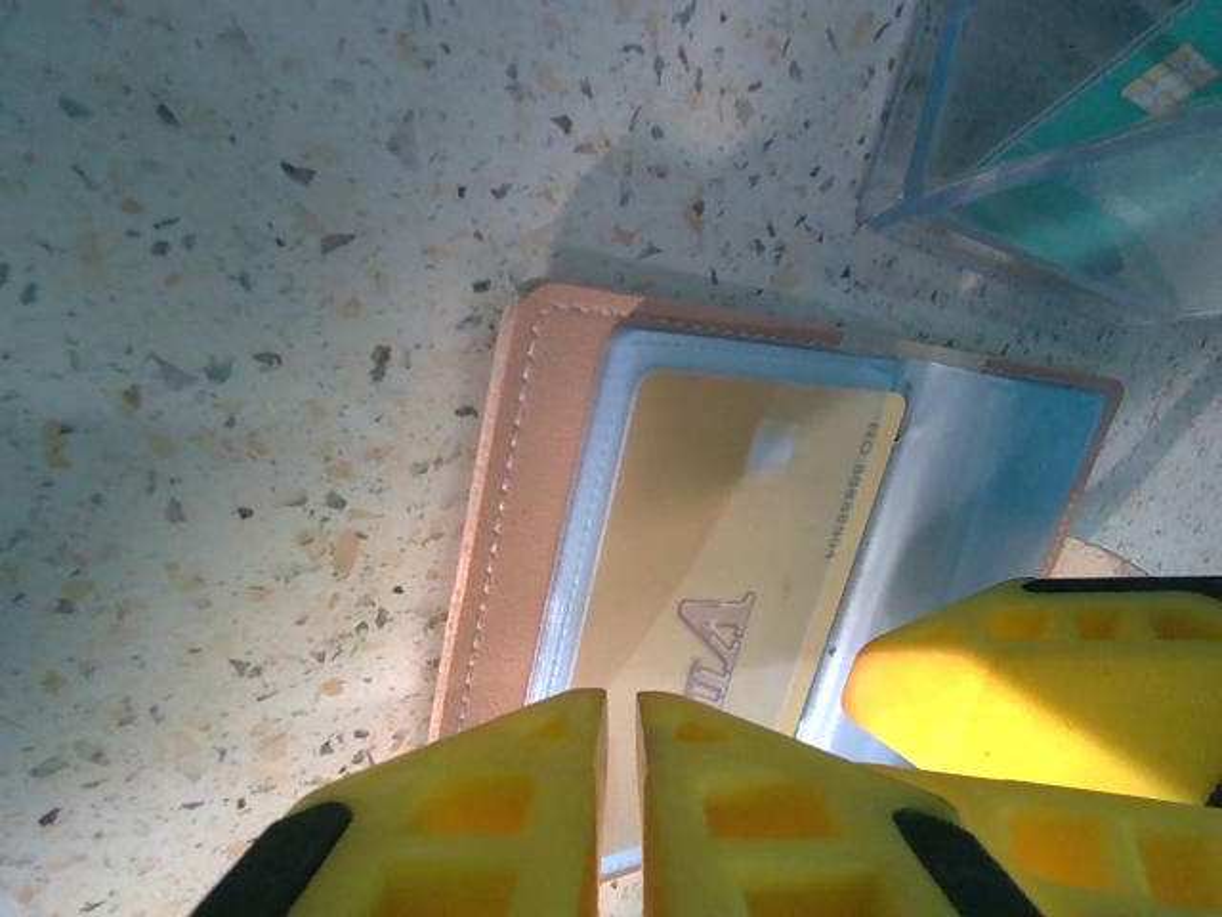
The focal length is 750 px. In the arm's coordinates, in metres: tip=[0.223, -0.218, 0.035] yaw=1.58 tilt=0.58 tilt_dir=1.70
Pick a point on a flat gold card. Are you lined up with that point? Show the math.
Flat gold card: pixel (745, 516)
Spot straight below the gripper: (555, 656)
Gap right in the picture ≈ 0.031 m
Gap up in the picture ≈ 0.015 m
Picture right, in the arm's axes = (cos(yaw), sin(yaw)) = (cos(1.58), sin(1.58)) = (-0.009, 1.000)
Picture up, in the arm's axes = (-sin(yaw), cos(yaw)) = (-1.000, -0.009)
Move = gap right * picture right + gap up * picture up = 0.031 * (-0.009, 1.000) + 0.015 * (-1.000, -0.009) = (-0.015, 0.031) m
New position = tip + move = (0.223, -0.218) + (-0.015, 0.031) = (0.208, -0.187) m
Length of the move = sqrt((-0.015)^2 + 0.031^2) = 0.034 m
Lined up (within 0.02 m)? 0.034 >= 0.02, so no
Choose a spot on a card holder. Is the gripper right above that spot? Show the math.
Card holder: pixel (501, 497)
Spot straight below the gripper: (555, 656)
Gap right in the picture ≈ -0.006 m
Gap up in the picture ≈ 0.025 m
Picture right, in the arm's axes = (cos(yaw), sin(yaw)) = (cos(1.58), sin(1.58)) = (-0.009, 1.000)
Picture up, in the arm's axes = (-sin(yaw), cos(yaw)) = (-1.000, -0.009)
Move = gap right * picture right + gap up * picture up = -0.006 * (-0.009, 1.000) + 0.025 * (-1.000, -0.009) = (-0.025, -0.006) m
New position = tip + move = (0.223, -0.218) + (-0.025, -0.006) = (0.198, -0.224) m
Length of the move = sqrt((-0.025)^2 + (-0.006)^2) = 0.026 m
Lined up (within 0.02 m)? 0.026 >= 0.02, so no
